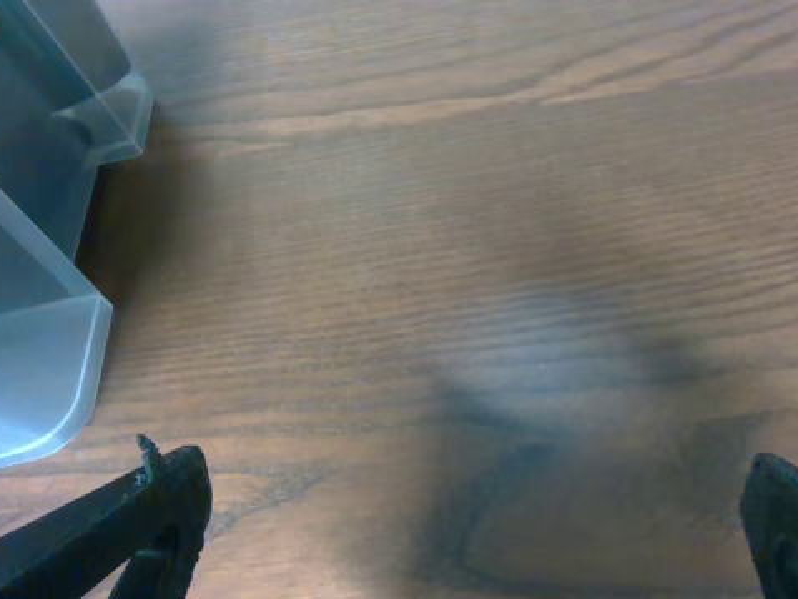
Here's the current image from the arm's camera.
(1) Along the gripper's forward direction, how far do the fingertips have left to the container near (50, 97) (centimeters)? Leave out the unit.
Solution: 19.7
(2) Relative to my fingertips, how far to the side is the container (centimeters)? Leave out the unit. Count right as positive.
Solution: -20.3
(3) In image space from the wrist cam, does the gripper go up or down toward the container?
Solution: up
